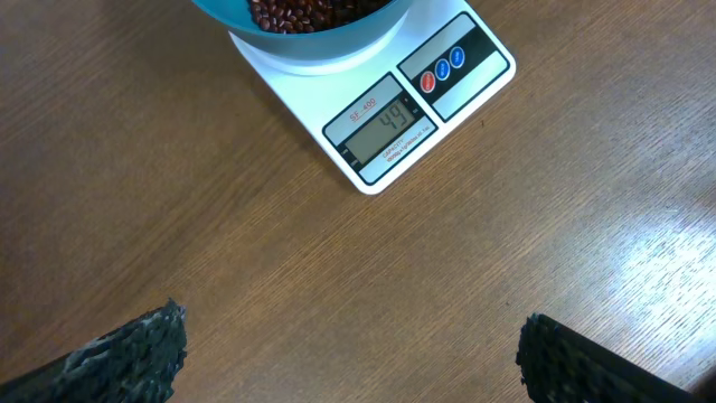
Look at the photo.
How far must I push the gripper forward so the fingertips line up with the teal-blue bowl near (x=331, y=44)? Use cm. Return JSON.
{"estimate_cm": 15.6}
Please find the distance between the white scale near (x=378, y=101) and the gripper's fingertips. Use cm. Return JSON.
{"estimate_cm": 20.4}
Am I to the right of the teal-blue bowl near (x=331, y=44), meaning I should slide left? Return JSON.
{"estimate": true}
